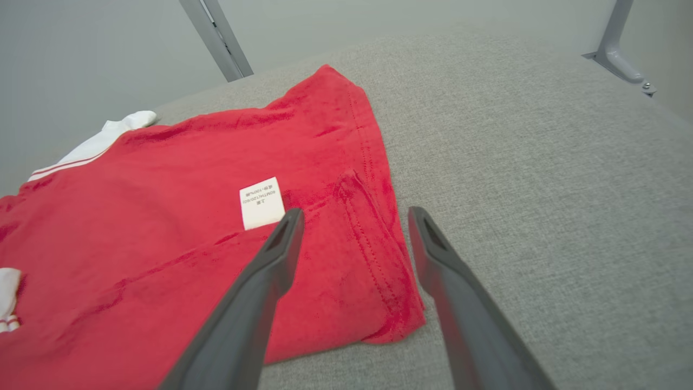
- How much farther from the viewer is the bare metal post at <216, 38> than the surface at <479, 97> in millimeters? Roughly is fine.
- 389 mm
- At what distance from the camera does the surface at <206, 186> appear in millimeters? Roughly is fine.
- 221 mm
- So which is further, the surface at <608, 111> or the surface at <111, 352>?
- the surface at <608, 111>
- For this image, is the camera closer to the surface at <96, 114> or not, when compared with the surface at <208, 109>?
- no
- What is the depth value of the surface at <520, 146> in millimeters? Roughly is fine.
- 184 mm
